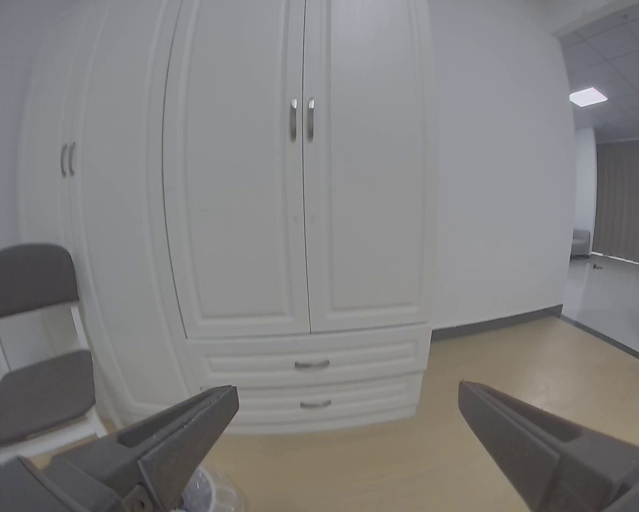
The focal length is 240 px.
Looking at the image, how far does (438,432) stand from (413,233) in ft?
2.515

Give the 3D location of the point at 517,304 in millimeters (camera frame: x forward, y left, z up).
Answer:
(1360, -1411, -335)

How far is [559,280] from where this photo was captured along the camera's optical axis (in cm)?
136.2

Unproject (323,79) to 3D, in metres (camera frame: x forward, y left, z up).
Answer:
(0.576, -0.001, 0.483)

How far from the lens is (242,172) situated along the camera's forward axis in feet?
2.023

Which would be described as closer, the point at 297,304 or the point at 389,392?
the point at 297,304

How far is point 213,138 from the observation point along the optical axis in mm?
593

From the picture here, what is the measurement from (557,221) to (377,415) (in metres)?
1.833

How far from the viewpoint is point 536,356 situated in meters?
1.019

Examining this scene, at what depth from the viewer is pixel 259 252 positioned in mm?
660

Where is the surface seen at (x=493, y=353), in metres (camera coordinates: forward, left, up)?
(1.144, -1.034, -0.578)

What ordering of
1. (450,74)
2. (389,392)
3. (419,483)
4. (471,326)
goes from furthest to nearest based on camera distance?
(471,326) > (450,74) > (389,392) > (419,483)

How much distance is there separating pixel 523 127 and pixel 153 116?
6.263ft

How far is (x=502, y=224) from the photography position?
123.3cm

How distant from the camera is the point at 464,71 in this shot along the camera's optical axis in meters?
1.042

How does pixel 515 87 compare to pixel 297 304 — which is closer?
pixel 297 304

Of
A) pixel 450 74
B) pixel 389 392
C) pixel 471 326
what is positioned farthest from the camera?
pixel 471 326

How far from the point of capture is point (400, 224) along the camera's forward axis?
66.6cm

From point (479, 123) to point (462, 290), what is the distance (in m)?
1.010

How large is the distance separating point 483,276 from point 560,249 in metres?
0.841

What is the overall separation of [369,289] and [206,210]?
51.5 cm

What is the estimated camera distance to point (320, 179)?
2.075 feet
